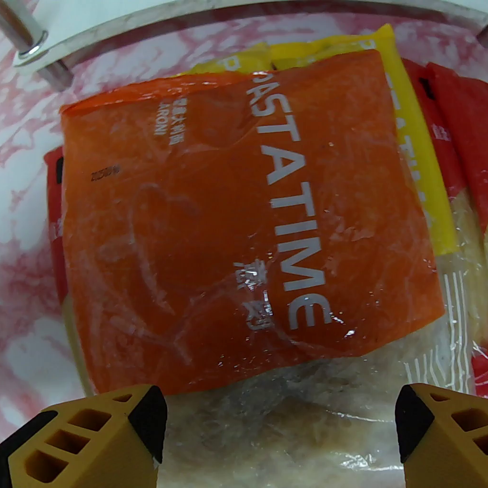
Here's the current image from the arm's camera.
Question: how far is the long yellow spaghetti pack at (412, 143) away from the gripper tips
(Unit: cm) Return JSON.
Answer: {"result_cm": 14.8}

